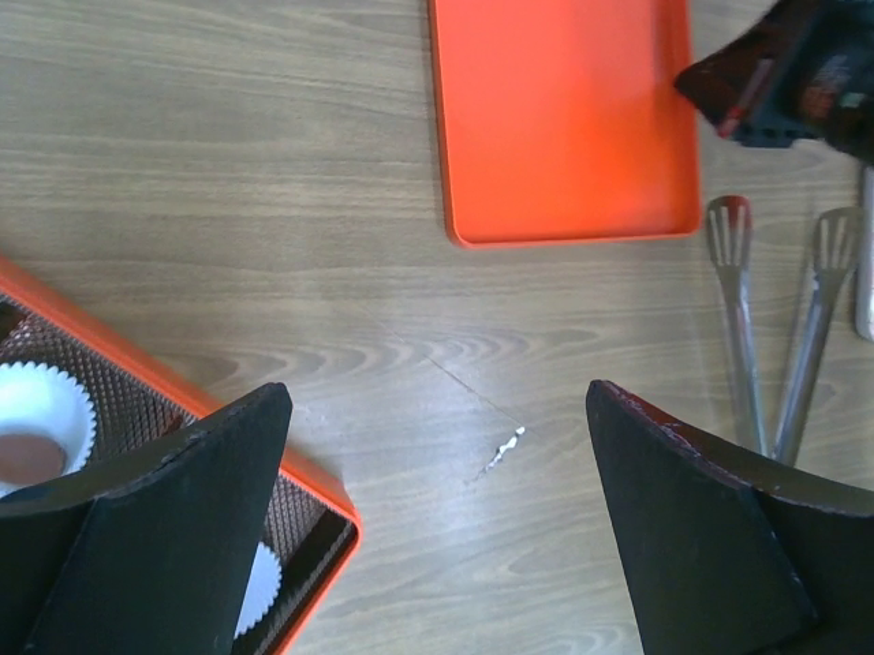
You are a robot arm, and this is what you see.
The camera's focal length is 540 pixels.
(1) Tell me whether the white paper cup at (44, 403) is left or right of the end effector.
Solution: Left.
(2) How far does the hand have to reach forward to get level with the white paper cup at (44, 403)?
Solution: 5.9 cm.
